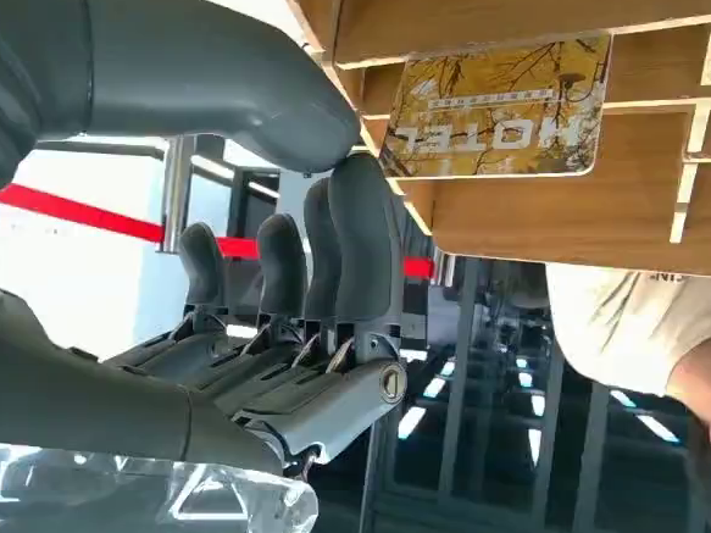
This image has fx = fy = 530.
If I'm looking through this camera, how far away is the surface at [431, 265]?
The surface at [431, 265] sits about 1.38 meters away.
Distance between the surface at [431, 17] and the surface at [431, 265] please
They're about 1.25 meters apart.
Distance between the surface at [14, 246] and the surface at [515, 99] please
Straight line: 3.58 meters.
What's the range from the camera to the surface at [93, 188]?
3.17 meters or so.
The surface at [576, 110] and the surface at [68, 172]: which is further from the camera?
The surface at [68, 172], by depth.
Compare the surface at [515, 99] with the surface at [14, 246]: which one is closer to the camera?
The nearer one is the surface at [515, 99].
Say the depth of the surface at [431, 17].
Depth: 0.15 meters.
